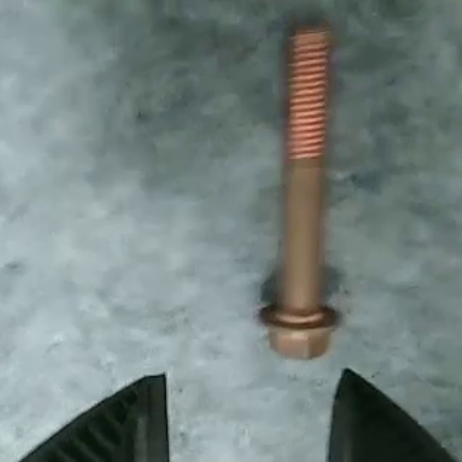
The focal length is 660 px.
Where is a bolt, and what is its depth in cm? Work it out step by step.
Pixel: (303, 197)
Edge pixels: (298, 26), (298, 357)
Size in the image = 357 − 26 = 331 px
Actual size ≈ 7.5 cm
Distance = focal length × actual size / size in the image = 660 × 7.5 / 331 = 15.0 cm
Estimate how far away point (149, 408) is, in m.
0.121
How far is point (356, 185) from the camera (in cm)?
15.9
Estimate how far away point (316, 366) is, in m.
0.177
